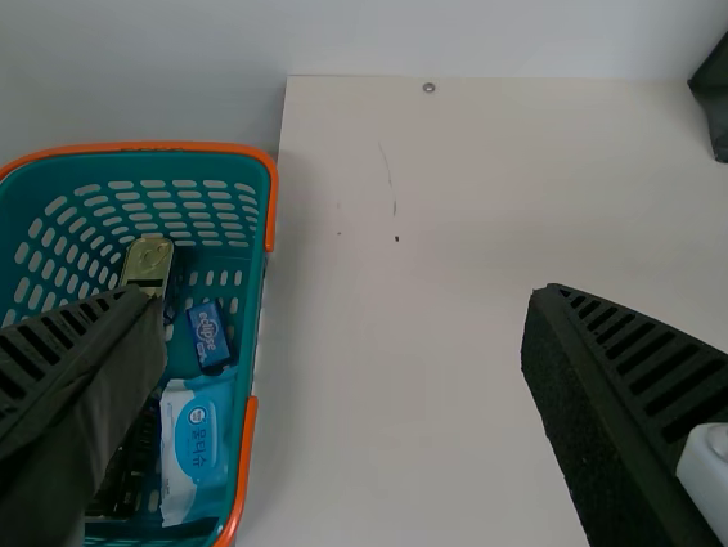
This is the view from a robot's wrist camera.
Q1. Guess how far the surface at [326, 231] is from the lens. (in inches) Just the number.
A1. 19.8

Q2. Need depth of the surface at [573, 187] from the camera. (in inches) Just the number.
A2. 20.4

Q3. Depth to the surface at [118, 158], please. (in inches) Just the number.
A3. 19.9

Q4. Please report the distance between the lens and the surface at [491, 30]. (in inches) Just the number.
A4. 20.8

